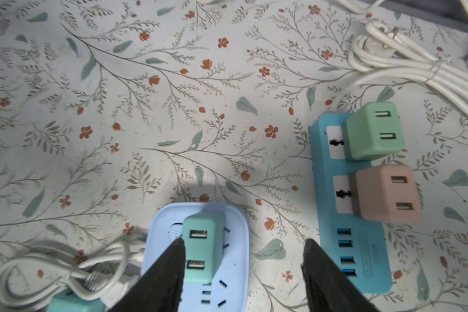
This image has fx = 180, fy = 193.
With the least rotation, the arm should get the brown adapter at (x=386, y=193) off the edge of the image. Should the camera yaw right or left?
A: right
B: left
B
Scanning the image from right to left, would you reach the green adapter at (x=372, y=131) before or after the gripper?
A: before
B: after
A
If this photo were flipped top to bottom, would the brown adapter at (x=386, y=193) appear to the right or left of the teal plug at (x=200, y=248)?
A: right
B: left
A
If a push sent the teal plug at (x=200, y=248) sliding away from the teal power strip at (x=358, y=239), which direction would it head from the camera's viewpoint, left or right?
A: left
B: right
A
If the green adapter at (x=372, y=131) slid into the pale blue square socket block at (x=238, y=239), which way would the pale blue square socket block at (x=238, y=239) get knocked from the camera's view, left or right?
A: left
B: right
A
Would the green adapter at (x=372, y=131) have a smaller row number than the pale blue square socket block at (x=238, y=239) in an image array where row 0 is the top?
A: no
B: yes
B
